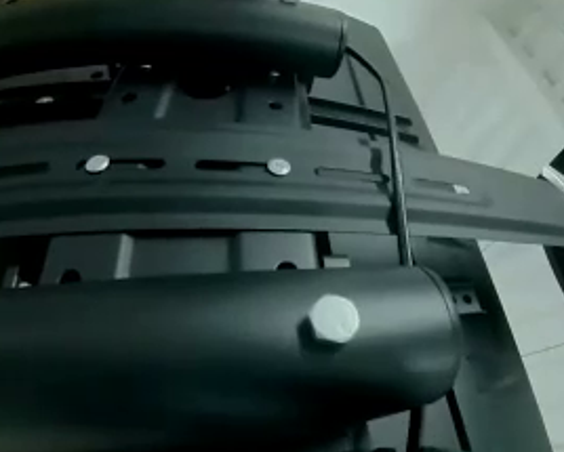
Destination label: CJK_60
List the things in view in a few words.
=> Dark cylinders, slotted metal rail, silver bolts, thin bent rod, pale floor.
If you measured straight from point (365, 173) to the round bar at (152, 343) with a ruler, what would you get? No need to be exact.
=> 13 cm
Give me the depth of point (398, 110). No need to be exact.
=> 42 cm
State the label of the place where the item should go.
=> CJK_60
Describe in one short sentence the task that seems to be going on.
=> Someone or something seems to be assembling or inspecting a dark metal frame held together with bolts.
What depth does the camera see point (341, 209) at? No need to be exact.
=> 16 cm
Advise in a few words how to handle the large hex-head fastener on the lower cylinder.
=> Grip its flat sides and turn it squarely.
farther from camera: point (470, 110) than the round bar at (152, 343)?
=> Yes
